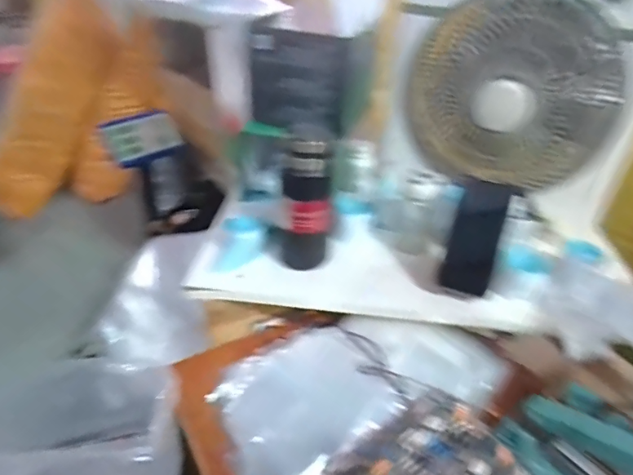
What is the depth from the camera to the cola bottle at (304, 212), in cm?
68.6
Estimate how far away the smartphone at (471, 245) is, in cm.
65.2
